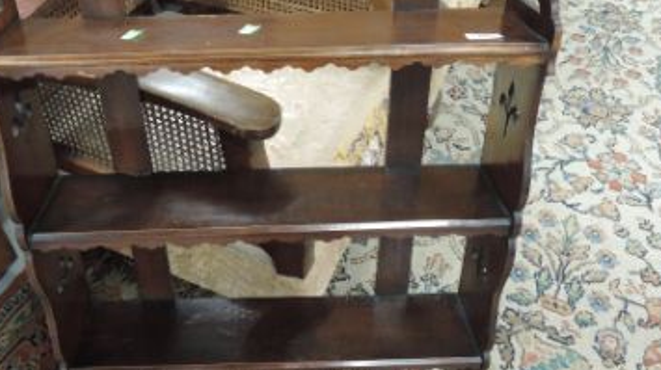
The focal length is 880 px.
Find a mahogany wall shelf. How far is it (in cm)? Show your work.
Position in the image: (265, 218)
Edge pixels: (2, 173), (511, 263)
Span in the image = √((511 − 2)² + (263 − 173)²) = 517 px
Real span ≈ 64.1 cm
Distance from the camera = focal length × real span ÷ span in the image = 880 × 64.1 ÷ 517 = 109.1 cm
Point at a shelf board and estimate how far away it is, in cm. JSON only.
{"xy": [259, 41], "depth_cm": 93.5}
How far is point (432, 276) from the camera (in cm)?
166.1
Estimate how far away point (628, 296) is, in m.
1.615
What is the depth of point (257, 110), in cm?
111.0
